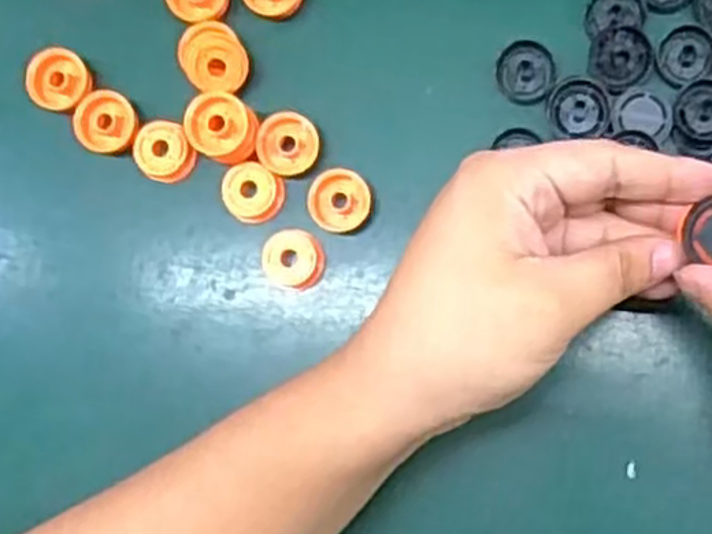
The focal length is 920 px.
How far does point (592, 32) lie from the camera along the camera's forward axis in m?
0.38

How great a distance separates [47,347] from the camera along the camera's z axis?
16.73 inches

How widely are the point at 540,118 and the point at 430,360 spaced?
0.14 meters

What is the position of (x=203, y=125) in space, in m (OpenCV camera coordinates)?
(-0.060, -0.056, 0.396)

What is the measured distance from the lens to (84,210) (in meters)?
0.42

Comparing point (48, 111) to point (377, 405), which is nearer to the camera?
point (377, 405)

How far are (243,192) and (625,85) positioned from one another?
0.542 feet

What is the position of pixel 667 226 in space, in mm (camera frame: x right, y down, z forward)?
(110, -15, 316)

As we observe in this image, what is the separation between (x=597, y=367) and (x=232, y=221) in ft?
0.55

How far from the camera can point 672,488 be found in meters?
0.36

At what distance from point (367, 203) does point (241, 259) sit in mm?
59

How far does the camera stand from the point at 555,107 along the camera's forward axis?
1.240 feet

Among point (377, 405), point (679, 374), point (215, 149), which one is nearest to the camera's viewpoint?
point (377, 405)

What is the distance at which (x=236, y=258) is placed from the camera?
407 millimetres

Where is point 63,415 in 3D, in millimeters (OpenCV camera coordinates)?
(-125, 66, 421)

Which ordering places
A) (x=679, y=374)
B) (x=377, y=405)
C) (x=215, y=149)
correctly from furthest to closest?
1. (x=215, y=149)
2. (x=679, y=374)
3. (x=377, y=405)

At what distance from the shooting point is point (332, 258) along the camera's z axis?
0.40 metres

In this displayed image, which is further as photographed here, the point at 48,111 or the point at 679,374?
the point at 48,111

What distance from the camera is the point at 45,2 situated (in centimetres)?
44.0

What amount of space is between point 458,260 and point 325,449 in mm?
77

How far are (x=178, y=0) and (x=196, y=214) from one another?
0.298 feet

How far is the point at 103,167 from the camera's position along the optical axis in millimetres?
425

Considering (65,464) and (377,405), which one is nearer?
(377,405)
